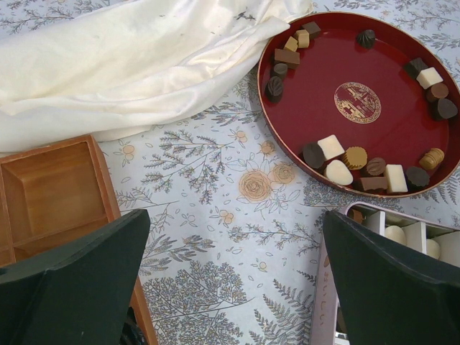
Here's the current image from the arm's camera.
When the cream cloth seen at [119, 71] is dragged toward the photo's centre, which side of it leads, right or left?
Right
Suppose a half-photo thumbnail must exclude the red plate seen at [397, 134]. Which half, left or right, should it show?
Left
